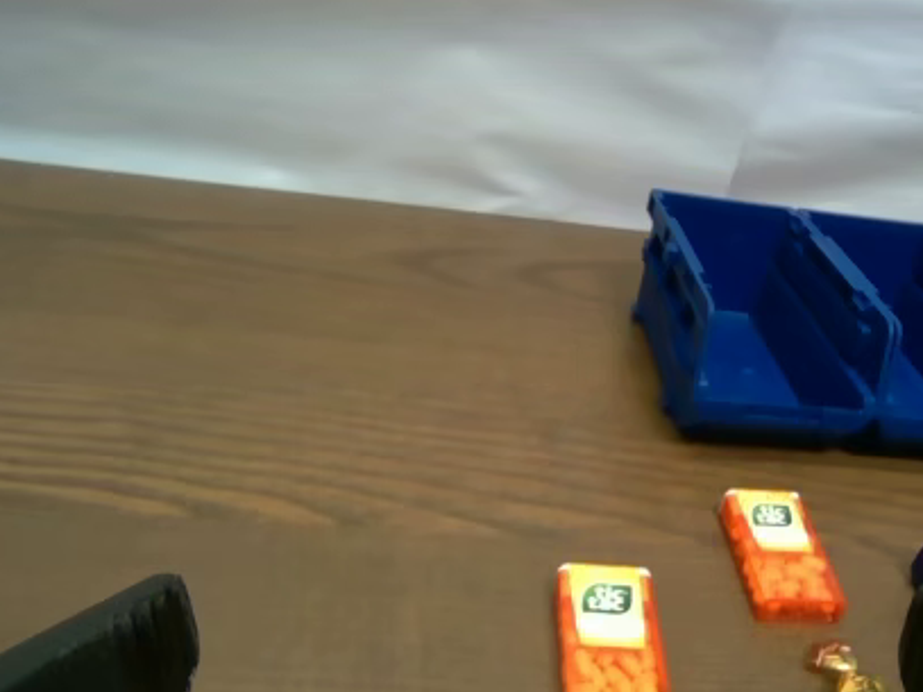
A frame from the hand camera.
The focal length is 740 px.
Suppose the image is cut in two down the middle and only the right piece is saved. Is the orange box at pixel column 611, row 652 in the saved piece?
yes
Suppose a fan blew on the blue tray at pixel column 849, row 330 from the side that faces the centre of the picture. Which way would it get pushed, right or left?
right
